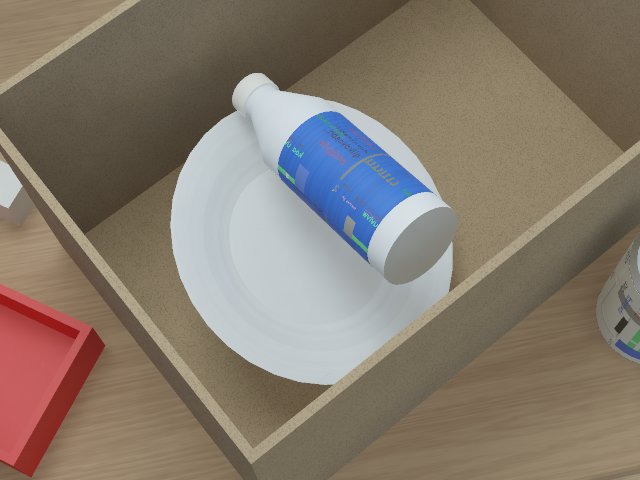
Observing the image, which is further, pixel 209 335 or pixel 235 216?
pixel 209 335

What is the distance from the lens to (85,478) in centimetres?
77.6

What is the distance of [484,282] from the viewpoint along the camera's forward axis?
1.974ft

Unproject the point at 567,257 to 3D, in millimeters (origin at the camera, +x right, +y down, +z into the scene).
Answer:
(160, 11, 728)

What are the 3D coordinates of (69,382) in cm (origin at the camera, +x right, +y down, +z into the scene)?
(-17.2, 9.8, 77.0)

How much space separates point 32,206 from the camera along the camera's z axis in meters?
0.85

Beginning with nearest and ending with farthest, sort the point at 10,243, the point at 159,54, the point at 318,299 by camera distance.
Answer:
the point at 159,54 < the point at 318,299 < the point at 10,243

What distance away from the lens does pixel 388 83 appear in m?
0.88

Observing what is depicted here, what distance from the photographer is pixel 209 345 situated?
0.81 meters

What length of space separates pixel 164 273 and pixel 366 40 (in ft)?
0.81

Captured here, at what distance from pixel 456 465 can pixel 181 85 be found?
1.054ft

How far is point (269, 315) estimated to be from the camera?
29.30 inches

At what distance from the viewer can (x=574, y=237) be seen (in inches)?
27.00

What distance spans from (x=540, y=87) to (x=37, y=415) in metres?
0.45

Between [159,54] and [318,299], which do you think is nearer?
[159,54]

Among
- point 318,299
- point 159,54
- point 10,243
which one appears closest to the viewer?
point 159,54

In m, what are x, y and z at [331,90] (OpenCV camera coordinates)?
(0.009, -0.117, 0.878)

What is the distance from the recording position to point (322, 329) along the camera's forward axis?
755 mm

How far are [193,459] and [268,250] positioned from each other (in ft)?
0.51

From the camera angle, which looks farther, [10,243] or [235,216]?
[10,243]

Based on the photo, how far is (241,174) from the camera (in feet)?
2.51

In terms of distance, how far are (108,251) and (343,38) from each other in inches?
9.65

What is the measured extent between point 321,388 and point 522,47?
0.31 metres
